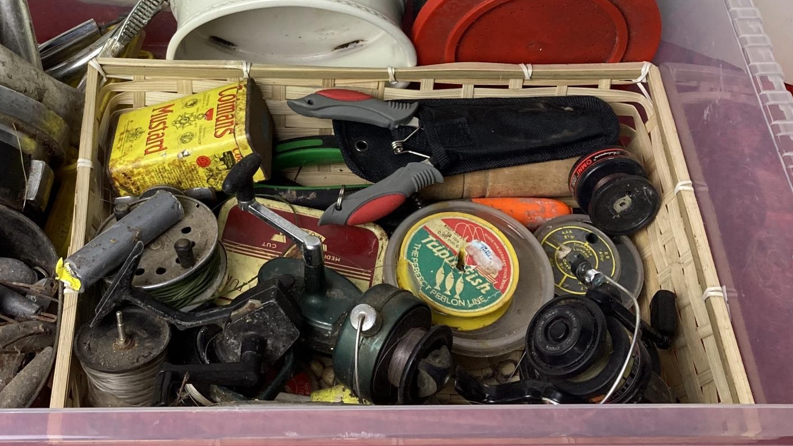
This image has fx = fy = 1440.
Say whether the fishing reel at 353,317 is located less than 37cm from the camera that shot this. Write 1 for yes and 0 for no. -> 0
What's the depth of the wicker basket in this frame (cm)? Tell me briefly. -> Estimated at 94.5cm.
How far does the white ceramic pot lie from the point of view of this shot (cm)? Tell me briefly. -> I'd estimate 95.3cm.
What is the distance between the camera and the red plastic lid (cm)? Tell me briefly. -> It's about 93.8cm away.
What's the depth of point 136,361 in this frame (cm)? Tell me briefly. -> Point 136,361 sits about 79.4cm away.
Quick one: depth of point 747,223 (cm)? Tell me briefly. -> Approximately 87.8cm.
